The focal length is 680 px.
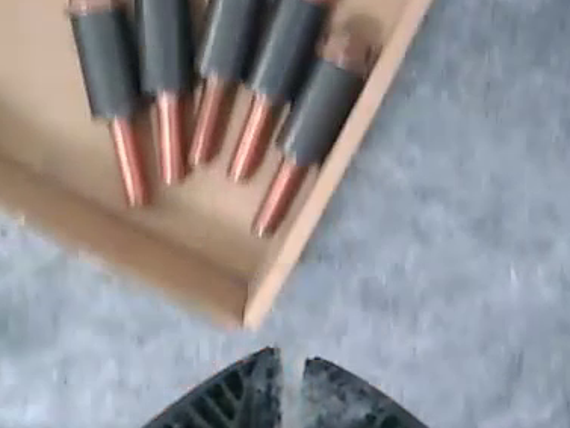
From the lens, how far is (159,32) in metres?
0.23

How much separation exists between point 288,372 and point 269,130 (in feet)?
0.30

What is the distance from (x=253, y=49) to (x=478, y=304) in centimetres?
12.1

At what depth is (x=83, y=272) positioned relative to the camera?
0.26 meters

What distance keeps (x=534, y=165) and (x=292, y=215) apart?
89 millimetres

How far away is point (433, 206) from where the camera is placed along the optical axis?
0.799 feet

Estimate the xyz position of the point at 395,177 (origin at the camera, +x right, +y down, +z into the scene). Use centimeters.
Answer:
(4.0, -1.3, 24.5)

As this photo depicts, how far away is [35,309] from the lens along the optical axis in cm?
26.6

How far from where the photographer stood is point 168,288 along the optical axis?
0.761 feet

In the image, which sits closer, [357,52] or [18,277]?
[357,52]

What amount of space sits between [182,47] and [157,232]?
0.07m

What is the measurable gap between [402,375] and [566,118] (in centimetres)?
11.0

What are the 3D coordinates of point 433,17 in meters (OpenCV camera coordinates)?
(0.052, -0.068, 0.240)

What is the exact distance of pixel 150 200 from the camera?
25.6 cm

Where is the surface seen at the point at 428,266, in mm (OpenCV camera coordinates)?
(53, 19, 246)

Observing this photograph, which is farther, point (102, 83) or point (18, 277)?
point (18, 277)

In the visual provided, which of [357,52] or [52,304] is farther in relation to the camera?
[52,304]

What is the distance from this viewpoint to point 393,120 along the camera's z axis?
0.24 metres

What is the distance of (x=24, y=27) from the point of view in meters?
0.26

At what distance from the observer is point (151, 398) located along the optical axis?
263 millimetres

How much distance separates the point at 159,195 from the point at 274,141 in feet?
0.15
